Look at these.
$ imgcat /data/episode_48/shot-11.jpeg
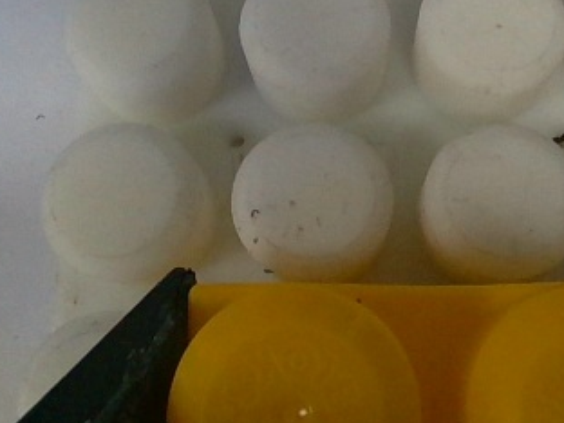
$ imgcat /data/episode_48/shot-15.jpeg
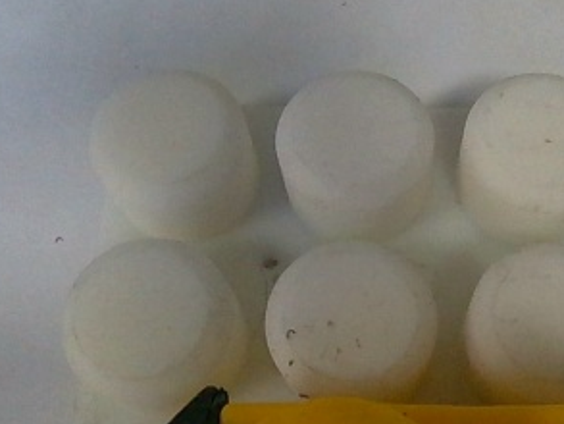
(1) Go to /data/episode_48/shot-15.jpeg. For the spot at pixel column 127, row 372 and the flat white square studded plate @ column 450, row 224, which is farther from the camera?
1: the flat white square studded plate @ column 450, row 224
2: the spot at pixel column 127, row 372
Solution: 1
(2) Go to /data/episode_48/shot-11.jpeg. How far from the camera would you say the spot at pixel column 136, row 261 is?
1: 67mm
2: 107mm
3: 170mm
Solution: 2
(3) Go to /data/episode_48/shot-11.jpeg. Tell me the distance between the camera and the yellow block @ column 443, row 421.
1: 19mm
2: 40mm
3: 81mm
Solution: 3
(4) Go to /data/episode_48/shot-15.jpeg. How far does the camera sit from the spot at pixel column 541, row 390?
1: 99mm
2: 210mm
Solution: 1
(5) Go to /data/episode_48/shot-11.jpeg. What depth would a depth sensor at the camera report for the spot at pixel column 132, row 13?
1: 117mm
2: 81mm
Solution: 1
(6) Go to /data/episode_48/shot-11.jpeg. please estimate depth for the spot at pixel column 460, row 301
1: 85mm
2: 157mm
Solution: 1
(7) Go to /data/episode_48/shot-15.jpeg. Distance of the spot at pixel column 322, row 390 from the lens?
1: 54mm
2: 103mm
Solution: 2
